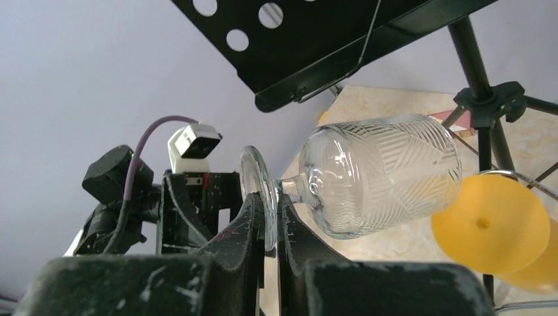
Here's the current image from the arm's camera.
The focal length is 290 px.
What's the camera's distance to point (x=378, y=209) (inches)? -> 5.4in.
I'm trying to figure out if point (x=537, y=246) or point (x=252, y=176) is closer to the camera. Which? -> Point (x=252, y=176).
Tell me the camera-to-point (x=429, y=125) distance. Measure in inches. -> 6.2in.
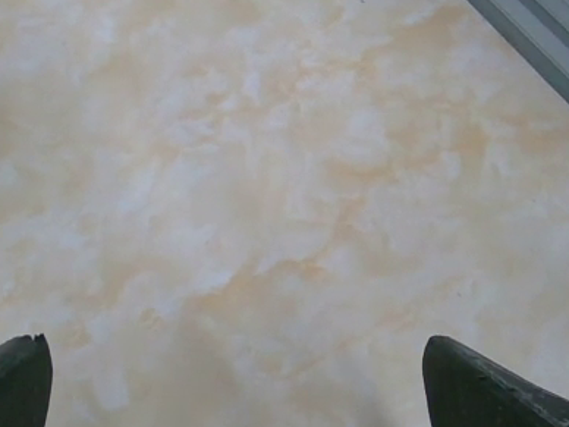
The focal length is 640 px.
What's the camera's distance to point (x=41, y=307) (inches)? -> 9.7in.
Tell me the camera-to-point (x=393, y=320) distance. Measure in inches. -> 8.9in.
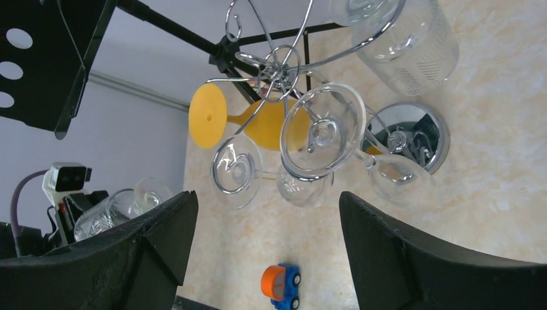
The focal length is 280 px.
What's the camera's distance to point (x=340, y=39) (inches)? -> 24.9in.
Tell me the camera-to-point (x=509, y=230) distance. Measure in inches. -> 14.7in.
